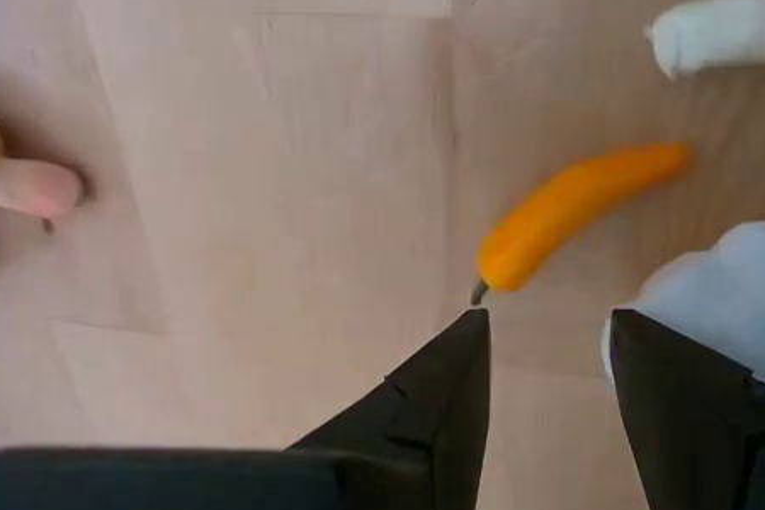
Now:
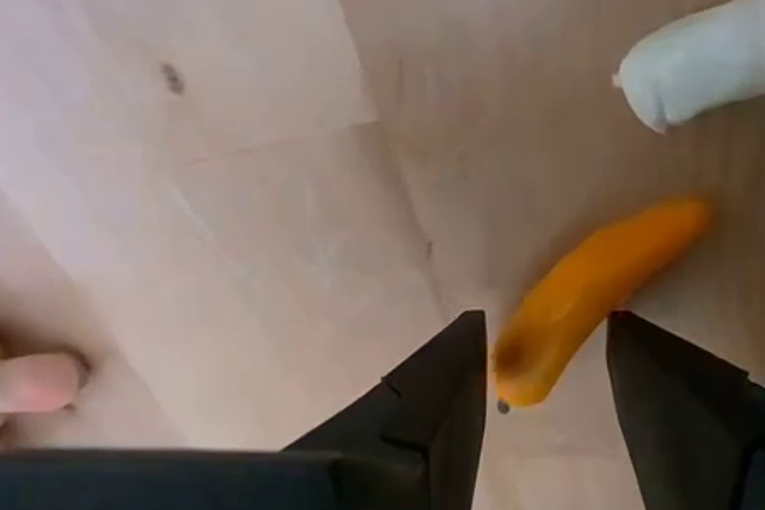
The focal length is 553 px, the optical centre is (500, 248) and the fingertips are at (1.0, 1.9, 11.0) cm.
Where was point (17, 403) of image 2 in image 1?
[17, 203]
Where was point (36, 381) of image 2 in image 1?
[39, 188]
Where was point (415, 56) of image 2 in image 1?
out of view
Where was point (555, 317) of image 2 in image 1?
[543, 221]
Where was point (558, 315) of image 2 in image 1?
[546, 220]
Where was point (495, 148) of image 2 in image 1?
[536, 65]
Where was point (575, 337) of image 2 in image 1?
[556, 240]
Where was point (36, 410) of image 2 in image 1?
[32, 213]
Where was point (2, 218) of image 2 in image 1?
[63, 22]
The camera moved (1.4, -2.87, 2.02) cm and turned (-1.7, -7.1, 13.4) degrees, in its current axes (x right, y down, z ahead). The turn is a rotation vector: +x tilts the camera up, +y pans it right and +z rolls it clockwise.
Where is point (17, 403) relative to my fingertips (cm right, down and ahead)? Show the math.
Same point in image 1: (17, 203)
Lens distortion: small
Without the rotation = (17, 203) rotated by (1.7, 7.1, -13.4) degrees = (127, 287)
Disparity in y = 287 - 403 = -116 px
Pixels from centre = 287 - 248 = 39 px
Depth = (focal length × move down - pixels from centre × move ahead) / disparity = (553 × (-2.87) - 39 × 2.02) / (-116) = (-1587.11 - 78.78) / (-116) = -1665.89 / (-116) = 14.4 cm
Right of the camera ≈ -12.8 cm
Down from the camera ≈ 4.1 cm
From the fingertips = (right, down, depth) - fingertips = (-12.8, 4.1, 14.4) - (1.0, 1.9, 11.0) = (-13.8, 2.2, 3.4) cm
Would closing now pinch that exact spot? no
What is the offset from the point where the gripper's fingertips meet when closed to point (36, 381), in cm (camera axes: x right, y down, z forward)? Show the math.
Same point in image 1: (39, 188)
Lens distortion: small
Without the rotation = (39, 188) rotated by (1.7, 7.1, -13.4) degrees = (141, 269)
Disparity in y = 269 - 381 = -112 px
Pixels from centre = 269 - 248 = 21 px
Depth = (focal length × move down - pixels from centre × move ahead) / disparity = (553 × (-2.87) - 21 × 2.02) / (-112) = (-1587.11 - 42.42) / (-112) = -1629.53 / (-112) = 14.5 cm
Right of the camera ≈ -12.3 cm
Down from the camera ≈ 3.6 cm
From the fingertips = (right, down, depth) - fingertips = (-12.3, 3.6, 14.5) - (1.0, 1.9, 11.0) = (-13.3, 1.7, 3.5) cm
Would closing now pinch that exact spot? no
